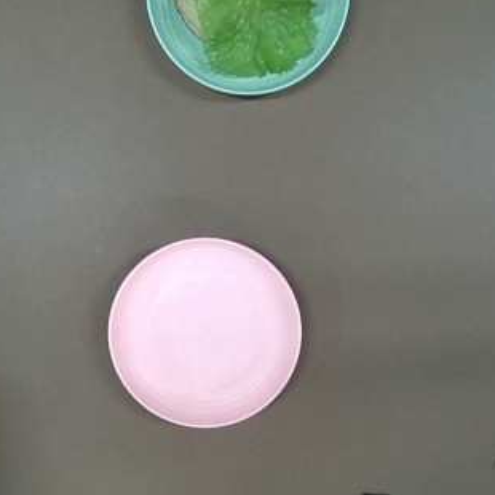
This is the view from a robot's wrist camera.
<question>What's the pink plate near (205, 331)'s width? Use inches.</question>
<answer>7.8 inches</answer>
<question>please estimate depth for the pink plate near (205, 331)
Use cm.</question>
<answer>66.1 centimeters</answer>
